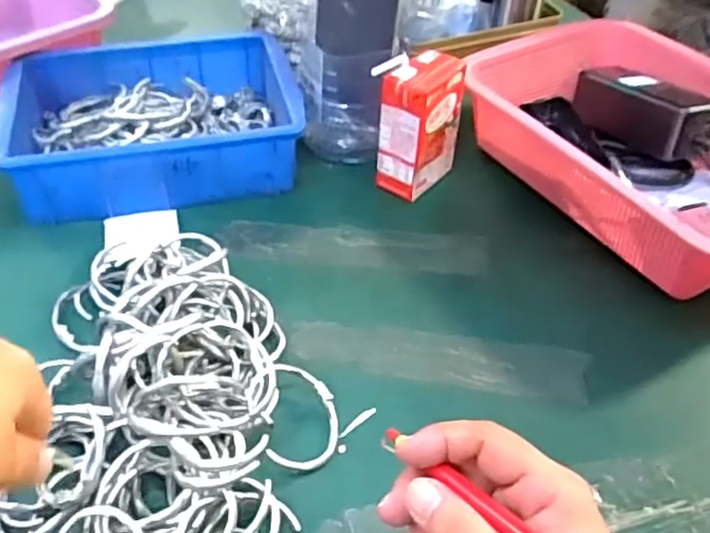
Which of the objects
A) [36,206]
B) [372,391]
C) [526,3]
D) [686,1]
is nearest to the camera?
[372,391]

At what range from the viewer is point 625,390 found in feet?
1.44

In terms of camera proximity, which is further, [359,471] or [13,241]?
[13,241]

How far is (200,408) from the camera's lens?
373 mm

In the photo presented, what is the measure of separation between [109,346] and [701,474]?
359 millimetres

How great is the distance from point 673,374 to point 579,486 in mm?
227

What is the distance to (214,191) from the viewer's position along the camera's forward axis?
1.775 feet

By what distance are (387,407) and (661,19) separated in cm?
178.5

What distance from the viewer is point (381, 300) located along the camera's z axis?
48.9 cm

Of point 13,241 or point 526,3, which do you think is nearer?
point 13,241

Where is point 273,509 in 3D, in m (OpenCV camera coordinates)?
(-0.045, 0.133, 0.353)

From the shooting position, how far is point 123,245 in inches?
18.76

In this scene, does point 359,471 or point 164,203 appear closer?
point 359,471

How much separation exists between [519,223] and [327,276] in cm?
17.8

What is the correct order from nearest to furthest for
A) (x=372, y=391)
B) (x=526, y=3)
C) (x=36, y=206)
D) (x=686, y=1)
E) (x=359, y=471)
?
(x=359, y=471), (x=372, y=391), (x=36, y=206), (x=526, y=3), (x=686, y=1)

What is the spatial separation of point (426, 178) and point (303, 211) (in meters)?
0.11

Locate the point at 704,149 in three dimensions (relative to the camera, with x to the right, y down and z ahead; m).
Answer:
(0.297, -0.100, 0.562)

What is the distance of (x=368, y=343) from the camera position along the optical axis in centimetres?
45.9

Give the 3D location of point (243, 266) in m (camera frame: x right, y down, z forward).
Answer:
(-0.086, 0.000, 0.499)

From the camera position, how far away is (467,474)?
0.29m

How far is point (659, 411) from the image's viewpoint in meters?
0.43

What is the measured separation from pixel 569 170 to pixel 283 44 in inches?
11.80

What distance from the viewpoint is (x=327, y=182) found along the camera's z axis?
1.914 feet
